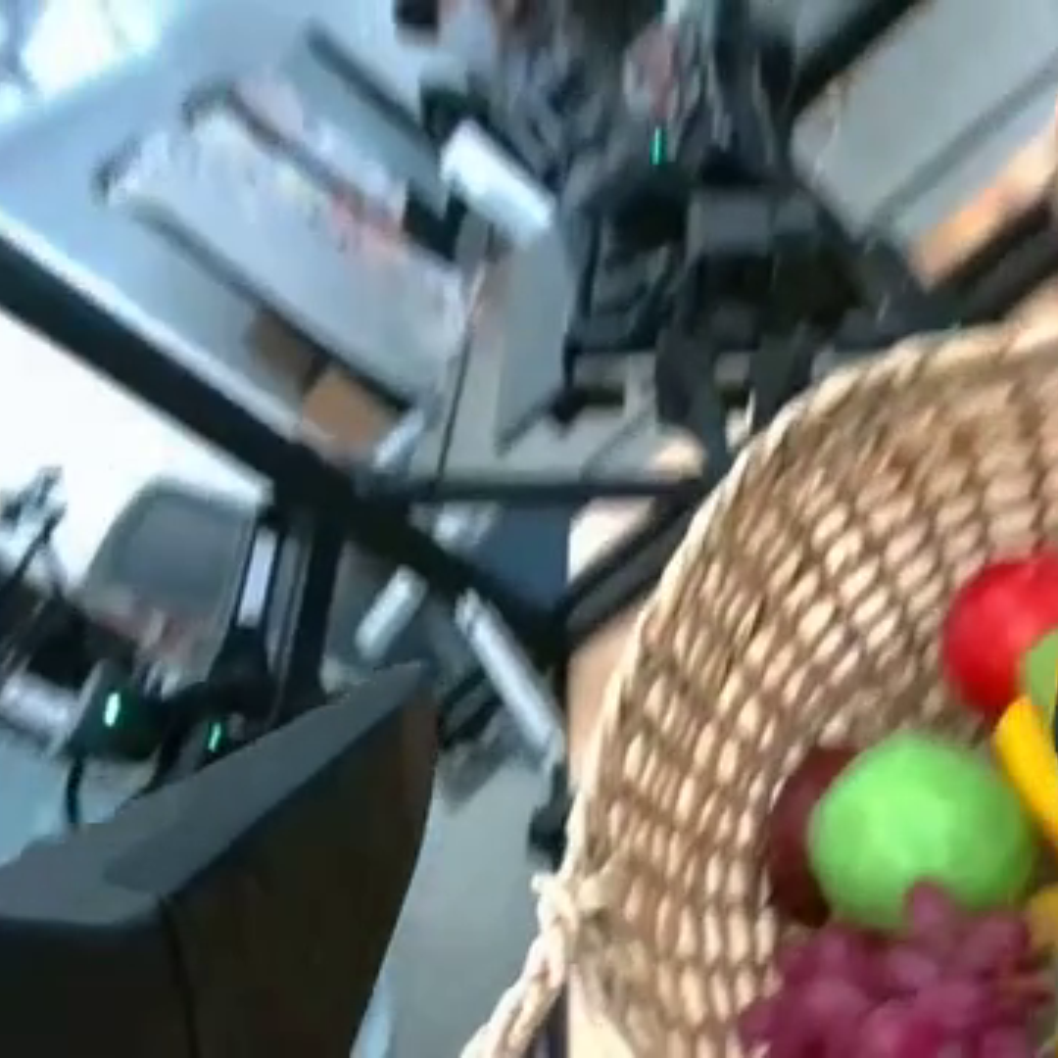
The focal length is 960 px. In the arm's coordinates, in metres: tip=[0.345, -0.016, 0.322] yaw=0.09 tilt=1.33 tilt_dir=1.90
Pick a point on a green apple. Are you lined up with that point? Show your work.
Green apple: at (921, 830)
Spot straight below the gripper: right of the picture
Error right in the picture ~ -0.090 m
Error up in the picture ~ 0.120 m
Picture right, in the arm's axes = (cos(yaw), sin(yaw)) = (cos(0.09), sin(0.09)) = (0.996, 0.090)
Picture up, in the arm's axes = (-sin(yaw), cos(yaw)) = (-0.090, 0.996)
Move = error right * picture right + error up * picture up = -0.090 * (0.996, 0.090) + 0.120 * (-0.090, 0.996) = (-0.100, 0.111) m
Target = tip + move = (0.345, -0.016) + (-0.100, 0.111) = (0.245, 0.095) m
Length of the move = sqrt((-0.100)**2 + 0.111**2) = 0.149 m
Lined up (within 0.02 m)? 0.149 >= 0.02, so no
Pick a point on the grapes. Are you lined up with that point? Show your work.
Grapes: at (897, 985)
Spot straight below the gripper: right of the picture
Error right in the picture ~ -0.104 m
Error up in the picture ~ 0.066 m
Picture right, in the arm's axes = (cos(yaw), sin(yaw)) = (cos(0.09), sin(0.09)) = (0.996, 0.090)
Picture up, in the arm's axes = (-sin(yaw), cos(yaw)) = (-0.090, 0.996)
Move = error right * picture right + error up * picture up = -0.104 * (0.996, 0.090) + 0.066 * (-0.090, 0.996) = (-0.110, 0.056) m
Target = tip + move = (0.345, -0.016) + (-0.110, 0.056) = (0.235, 0.040) m
Length of the move = sqrt((-0.110)**2 + 0.056**2) = 0.123 m
Lined up (within 0.02 m)? 0.123 >= 0.02, so no
